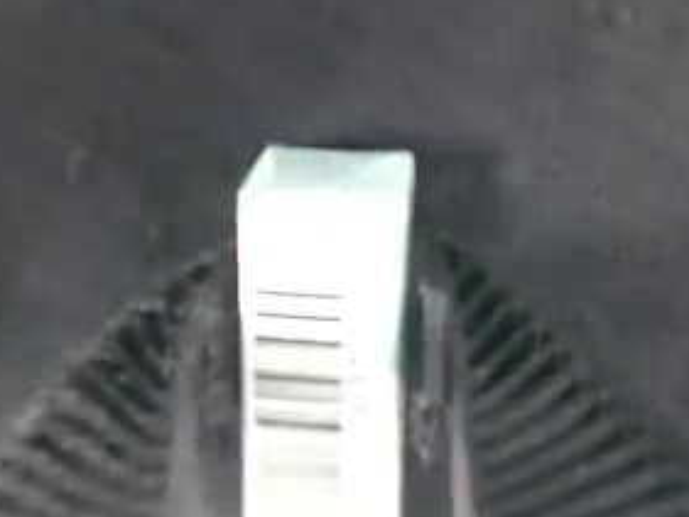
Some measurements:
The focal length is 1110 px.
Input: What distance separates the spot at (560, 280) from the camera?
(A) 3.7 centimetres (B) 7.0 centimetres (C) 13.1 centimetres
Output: C
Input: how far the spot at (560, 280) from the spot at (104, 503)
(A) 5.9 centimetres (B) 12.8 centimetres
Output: A
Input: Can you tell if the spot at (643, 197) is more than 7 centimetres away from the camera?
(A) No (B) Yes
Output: B
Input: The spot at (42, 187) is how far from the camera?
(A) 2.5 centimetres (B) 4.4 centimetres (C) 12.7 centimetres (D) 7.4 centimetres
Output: C
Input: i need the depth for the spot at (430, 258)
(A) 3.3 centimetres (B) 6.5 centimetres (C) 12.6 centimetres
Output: C
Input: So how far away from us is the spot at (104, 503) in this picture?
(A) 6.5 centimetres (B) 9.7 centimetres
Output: B
